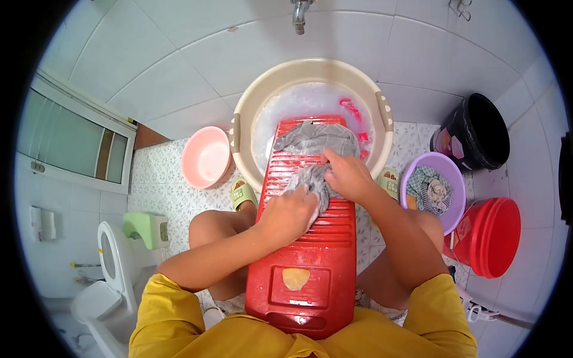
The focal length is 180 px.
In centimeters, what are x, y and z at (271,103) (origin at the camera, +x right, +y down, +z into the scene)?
(-7.5, -23.9, 53.9)

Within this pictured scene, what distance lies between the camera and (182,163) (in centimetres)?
88.3

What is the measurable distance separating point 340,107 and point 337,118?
1.59 inches

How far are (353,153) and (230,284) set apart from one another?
0.452 metres

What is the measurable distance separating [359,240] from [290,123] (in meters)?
0.569

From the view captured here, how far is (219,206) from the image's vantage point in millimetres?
900

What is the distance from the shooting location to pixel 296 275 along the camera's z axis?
0.299 meters

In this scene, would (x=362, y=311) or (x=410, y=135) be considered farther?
(x=410, y=135)

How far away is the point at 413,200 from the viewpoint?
72.9 cm

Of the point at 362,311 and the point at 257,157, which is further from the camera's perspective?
the point at 257,157

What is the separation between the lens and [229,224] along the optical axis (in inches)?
16.32

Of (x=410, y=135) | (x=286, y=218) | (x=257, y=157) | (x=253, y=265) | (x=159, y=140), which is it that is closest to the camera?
(x=286, y=218)

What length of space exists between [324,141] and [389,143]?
0.156 metres

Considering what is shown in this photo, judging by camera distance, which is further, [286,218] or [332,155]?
[332,155]

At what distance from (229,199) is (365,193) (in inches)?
29.86

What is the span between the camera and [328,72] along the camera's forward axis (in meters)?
0.484

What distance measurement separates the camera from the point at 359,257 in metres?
0.730

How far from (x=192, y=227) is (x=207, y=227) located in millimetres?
51

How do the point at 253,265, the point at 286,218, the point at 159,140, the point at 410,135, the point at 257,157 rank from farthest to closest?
the point at 159,140
the point at 410,135
the point at 257,157
the point at 253,265
the point at 286,218

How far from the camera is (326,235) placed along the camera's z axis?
1.042 feet

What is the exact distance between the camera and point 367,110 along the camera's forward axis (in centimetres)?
48.1

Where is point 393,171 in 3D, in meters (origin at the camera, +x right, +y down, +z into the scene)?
(0.462, -0.034, 0.775)

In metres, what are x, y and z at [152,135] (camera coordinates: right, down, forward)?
(-1.110, -0.341, 1.070)
